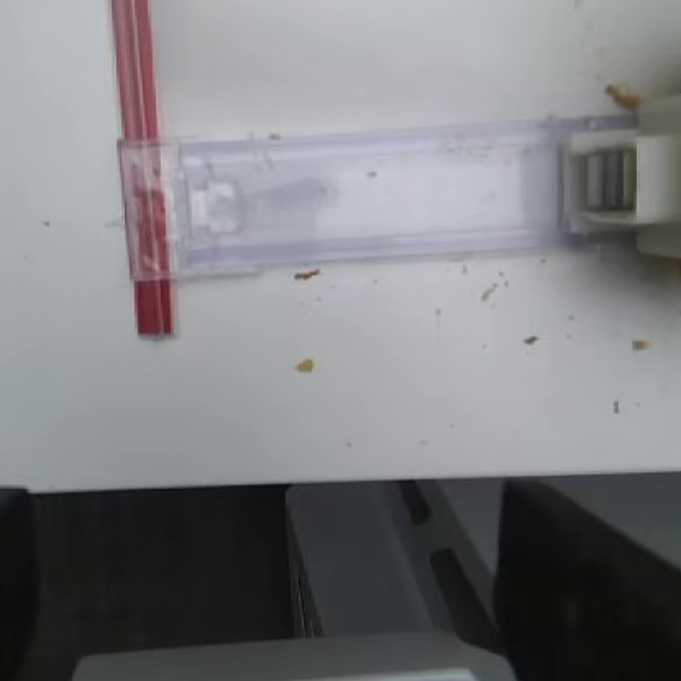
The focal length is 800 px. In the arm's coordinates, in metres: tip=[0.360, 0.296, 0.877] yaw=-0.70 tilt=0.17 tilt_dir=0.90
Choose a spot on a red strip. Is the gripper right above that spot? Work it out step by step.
Red strip: at (133, 33)
Where the gripper would land: (263, 370)
Error right in the picture ~ -0.035 m
Error up in the picture ~ 0.094 m
Picture right, in the arm's axes = (cos(yaw), sin(yaw)) = (cos(-0.70), sin(-0.70)) = (0.765, -0.644)
Picture up, in the arm's axes = (-sin(yaw), cos(yaw)) = (0.644, 0.765)
Move = error right * picture right + error up * picture up = -0.035 * (0.765, -0.644) + 0.094 * (0.644, 0.765) = (0.034, 0.094) m
Goal = tip + move = (0.360, 0.296) + (0.034, 0.094) = (0.394, 0.390) m
Distance to move = sqrt(0.034**2 + 0.094**2) = 0.100 m
Lined up (within 0.02 m)? 0.100 >= 0.02, so no
